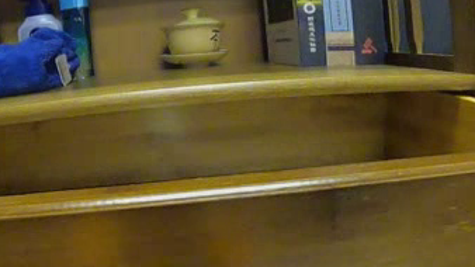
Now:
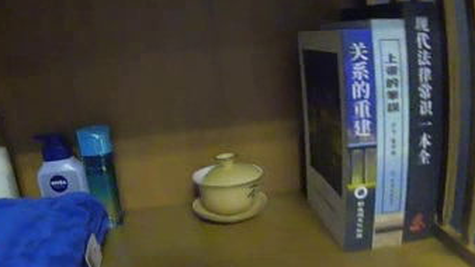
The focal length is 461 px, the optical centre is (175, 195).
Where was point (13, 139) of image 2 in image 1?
[0, 6]
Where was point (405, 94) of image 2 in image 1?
out of view
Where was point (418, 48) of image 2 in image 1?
out of view
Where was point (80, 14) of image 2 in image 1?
out of view
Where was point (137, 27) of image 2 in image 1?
out of view
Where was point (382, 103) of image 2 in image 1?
out of view
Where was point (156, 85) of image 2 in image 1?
out of view
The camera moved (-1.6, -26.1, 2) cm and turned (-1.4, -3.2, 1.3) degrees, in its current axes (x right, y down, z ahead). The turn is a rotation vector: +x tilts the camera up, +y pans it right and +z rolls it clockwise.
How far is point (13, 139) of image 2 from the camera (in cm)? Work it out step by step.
In image 1: (0, 6)
Lens distortion: too large to triangulate
Depth ≈ 64.5 cm
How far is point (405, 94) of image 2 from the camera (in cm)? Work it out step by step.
In image 1: out of view, so can't triangulate
Depth ≈ 40.4 cm
